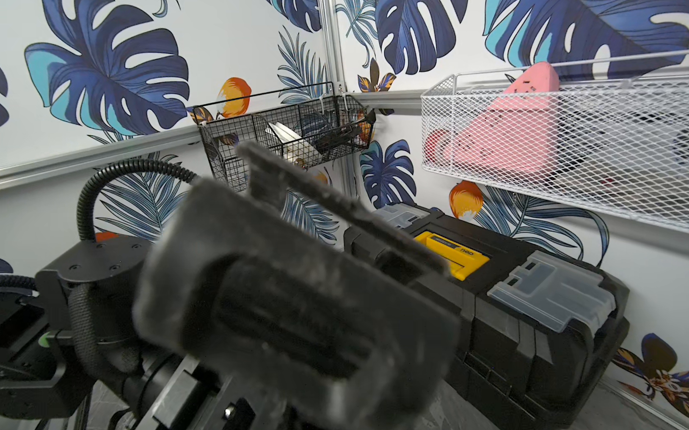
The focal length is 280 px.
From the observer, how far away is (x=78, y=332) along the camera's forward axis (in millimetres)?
185

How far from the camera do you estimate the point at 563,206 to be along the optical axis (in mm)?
446

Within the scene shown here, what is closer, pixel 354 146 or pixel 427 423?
pixel 427 423

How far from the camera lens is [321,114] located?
749mm

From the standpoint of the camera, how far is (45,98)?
470 mm

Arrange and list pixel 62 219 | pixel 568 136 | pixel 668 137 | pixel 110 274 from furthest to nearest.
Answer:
pixel 62 219 > pixel 568 136 > pixel 668 137 > pixel 110 274

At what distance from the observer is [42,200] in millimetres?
501

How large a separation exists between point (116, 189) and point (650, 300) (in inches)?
35.64

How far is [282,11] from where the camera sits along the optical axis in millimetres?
665

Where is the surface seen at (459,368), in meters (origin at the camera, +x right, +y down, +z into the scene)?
(0.166, 0.208, 0.419)

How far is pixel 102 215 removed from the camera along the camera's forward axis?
56.1 cm

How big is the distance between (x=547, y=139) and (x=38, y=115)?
0.772m

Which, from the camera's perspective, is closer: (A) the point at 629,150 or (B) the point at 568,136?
(A) the point at 629,150

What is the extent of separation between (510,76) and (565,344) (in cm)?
34.0

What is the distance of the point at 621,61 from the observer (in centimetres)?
33.1

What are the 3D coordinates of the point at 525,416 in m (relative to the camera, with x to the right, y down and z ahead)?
(0.215, 0.224, 0.345)

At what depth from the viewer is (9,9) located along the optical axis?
42.5 cm

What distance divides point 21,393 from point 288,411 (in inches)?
10.83

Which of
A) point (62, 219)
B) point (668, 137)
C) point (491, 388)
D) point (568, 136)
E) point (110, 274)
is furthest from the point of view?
point (62, 219)

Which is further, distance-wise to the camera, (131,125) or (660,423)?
(131,125)

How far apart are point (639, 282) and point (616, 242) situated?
5.6 cm

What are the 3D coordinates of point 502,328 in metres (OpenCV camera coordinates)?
(0.188, 0.127, 0.345)

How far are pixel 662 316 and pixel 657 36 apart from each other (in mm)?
322
